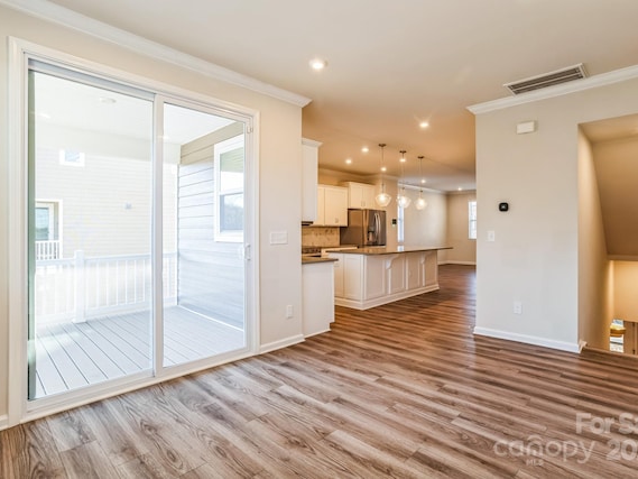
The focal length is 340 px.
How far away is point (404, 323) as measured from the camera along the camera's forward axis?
4615 millimetres

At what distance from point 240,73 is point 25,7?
59.8 inches

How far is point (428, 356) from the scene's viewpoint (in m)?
3.38

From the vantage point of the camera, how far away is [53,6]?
92.1 inches

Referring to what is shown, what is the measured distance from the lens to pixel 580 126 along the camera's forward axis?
3389 millimetres

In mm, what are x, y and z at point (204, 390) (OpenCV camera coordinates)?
(-891, 1185, 2731)

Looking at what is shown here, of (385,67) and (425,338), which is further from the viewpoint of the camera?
(425,338)

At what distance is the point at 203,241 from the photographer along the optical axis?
3.53 m

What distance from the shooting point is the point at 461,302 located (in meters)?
6.00

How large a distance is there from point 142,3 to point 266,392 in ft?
9.38

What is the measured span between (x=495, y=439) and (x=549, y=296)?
2165mm

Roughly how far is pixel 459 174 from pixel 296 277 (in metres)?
6.51

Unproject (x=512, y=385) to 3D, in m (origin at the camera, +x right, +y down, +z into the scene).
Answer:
(1.56, 1.17, 2.69)

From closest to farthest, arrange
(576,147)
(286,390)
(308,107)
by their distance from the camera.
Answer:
(286,390)
(576,147)
(308,107)

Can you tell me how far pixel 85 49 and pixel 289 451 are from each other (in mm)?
3030

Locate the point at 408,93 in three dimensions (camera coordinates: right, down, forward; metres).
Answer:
(0.97, -1.56, 3.65)

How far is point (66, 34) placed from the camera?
8.10 ft

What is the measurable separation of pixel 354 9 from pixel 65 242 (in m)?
2.65

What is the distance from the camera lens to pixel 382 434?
2069mm

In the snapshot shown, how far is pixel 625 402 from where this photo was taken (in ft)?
7.82

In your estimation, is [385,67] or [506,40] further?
[385,67]

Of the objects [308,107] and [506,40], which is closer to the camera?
[506,40]

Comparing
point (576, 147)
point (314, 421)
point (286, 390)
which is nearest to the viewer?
point (314, 421)
